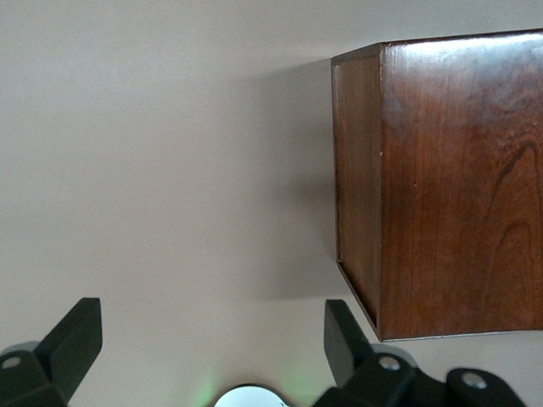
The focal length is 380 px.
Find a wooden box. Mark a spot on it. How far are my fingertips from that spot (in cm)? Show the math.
Where the fingertips would meet: pixel (212, 319), depth ≈ 16.4 cm
Wooden box: pixel (441, 118), depth ≈ 39.2 cm
Forward = object depth - fingertip depth = 39.2 - 16.4 = 22.8 cm
Right of the fingertips ≈ 22.3 cm
Down from the fingertips ≈ -12.2 cm
Distance = √(forward² + right² + down²) = √(22.8² + 22.3² + (-12.2)²) = 34.1 cm
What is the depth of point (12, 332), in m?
0.697
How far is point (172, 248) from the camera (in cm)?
65.7
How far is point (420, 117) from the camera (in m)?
0.392
